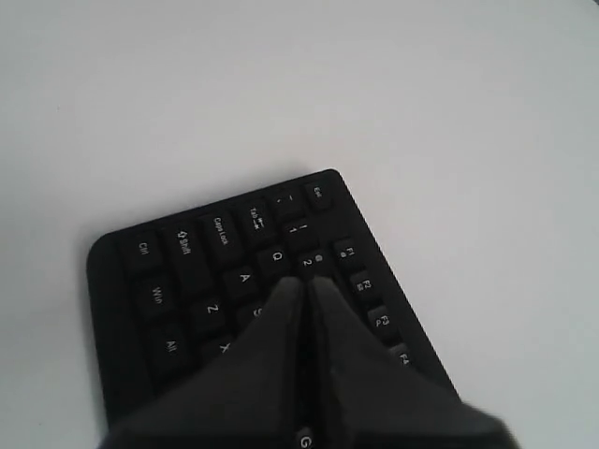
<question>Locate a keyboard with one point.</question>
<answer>186,271</answer>
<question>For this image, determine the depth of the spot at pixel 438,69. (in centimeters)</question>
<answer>35.2</answer>
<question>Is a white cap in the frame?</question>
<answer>No.</answer>
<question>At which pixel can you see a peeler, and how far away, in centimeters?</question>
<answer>Not in frame.</answer>
